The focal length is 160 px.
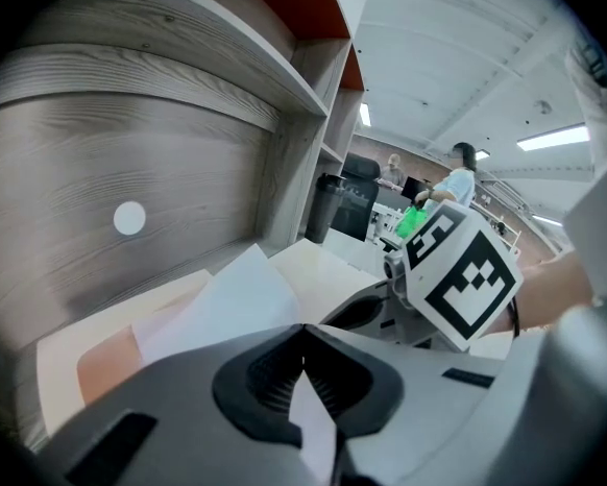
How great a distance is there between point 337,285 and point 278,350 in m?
0.266

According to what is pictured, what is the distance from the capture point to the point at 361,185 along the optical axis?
108.2cm

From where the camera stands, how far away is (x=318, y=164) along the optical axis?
0.553 meters

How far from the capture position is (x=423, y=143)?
3.354m

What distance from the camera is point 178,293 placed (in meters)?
0.152

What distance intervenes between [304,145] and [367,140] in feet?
17.806

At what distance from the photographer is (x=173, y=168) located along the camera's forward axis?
192 mm

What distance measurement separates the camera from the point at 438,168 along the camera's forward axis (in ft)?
11.979

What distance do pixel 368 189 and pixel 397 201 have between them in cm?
153.0

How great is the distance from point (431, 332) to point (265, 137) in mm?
434

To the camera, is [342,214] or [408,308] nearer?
[408,308]

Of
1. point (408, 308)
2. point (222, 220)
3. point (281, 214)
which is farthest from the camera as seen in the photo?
point (281, 214)

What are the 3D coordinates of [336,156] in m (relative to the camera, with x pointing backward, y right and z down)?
(-0.442, 0.100, -0.263)

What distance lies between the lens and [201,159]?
22.8 cm

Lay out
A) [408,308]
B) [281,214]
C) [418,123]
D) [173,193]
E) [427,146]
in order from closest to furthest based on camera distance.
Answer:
1. [408,308]
2. [173,193]
3. [281,214]
4. [418,123]
5. [427,146]

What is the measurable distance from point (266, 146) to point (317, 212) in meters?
0.237

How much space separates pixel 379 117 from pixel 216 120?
475.7 cm

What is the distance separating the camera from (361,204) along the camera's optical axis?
3.680ft

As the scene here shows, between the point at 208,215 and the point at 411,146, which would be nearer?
the point at 208,215

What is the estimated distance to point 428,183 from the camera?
3.741 meters

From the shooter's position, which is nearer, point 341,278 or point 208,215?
point 208,215

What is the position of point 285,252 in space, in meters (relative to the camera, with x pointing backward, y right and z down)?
(-0.374, -0.044, 0.024)

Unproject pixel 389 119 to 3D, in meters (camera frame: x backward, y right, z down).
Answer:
(-3.109, 2.160, -3.142)
